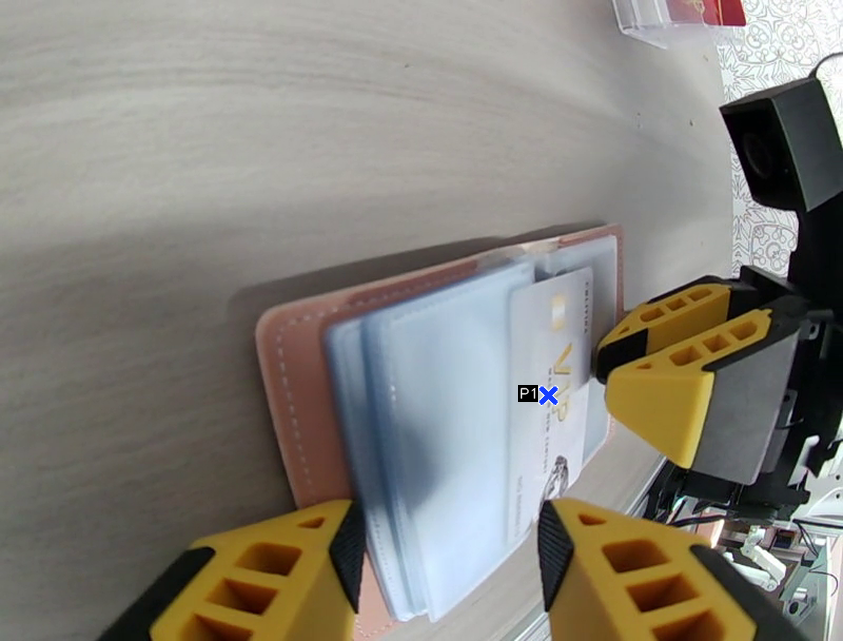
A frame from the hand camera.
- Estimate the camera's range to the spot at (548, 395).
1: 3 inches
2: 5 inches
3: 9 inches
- 2
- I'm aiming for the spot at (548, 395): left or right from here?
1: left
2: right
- 2
